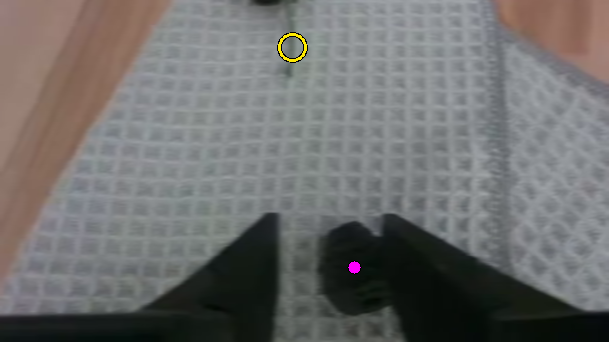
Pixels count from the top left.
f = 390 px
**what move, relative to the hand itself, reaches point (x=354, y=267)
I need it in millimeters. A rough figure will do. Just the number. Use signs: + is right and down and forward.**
(4, 10, -4)

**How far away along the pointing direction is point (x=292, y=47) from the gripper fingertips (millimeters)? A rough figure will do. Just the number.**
60

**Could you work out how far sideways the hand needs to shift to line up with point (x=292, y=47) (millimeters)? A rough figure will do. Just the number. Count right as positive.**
-15

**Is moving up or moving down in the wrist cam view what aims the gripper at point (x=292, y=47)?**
up

